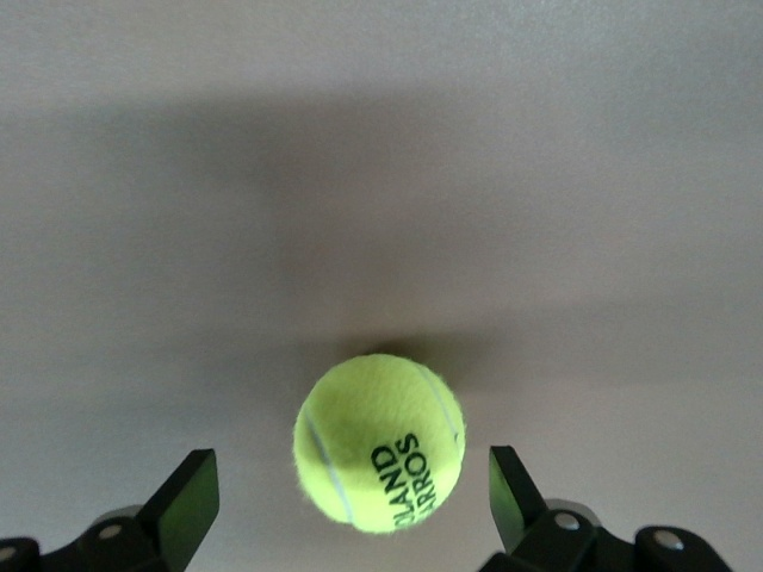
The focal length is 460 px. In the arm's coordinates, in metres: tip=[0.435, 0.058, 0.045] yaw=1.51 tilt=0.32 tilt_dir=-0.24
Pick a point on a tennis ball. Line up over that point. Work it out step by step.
Tennis ball: at (379, 440)
Spot straight below the gripper: (354, 455)
Gap right in the image ~ 0.009 m
Gap up in the image ~ 0.009 m
Image right, in the arm's axes = (cos(yaw), sin(yaw)) = (cos(1.51), sin(1.51)) = (0.061, 0.998)
Image up, in the arm's axes = (-sin(yaw), cos(yaw)) = (-0.998, 0.061)
Move = gap right * image right + gap up * image up = 0.009 * (0.061, 0.998) + 0.009 * (-0.998, 0.061) = (-0.008, 0.010) m
Target = tip + move = (0.435, 0.058) + (-0.008, 0.010) = (0.427, 0.068) m
Length of the move = sqrt((-0.008)**2 + 0.010**2) = 0.013 m
Already lined up (within 0.02 m)? 0.013 < 0.02, so yes
